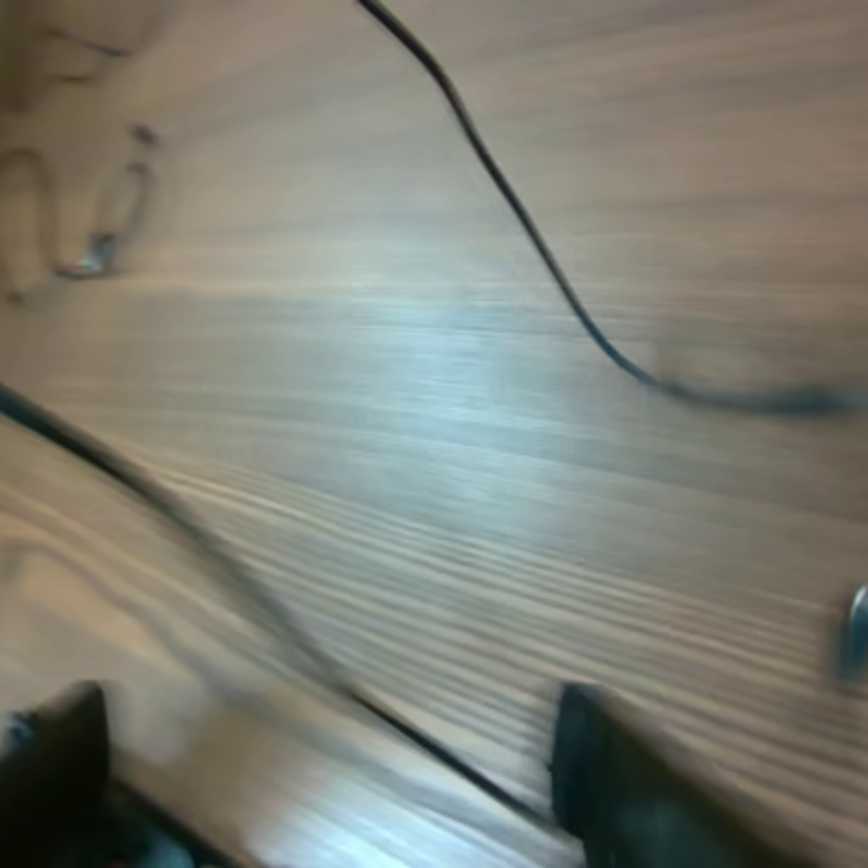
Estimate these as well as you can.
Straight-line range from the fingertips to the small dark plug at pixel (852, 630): 29.2 centimetres.
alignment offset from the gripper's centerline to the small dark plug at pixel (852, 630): 19.8 centimetres to the right, 12.6 centimetres down.
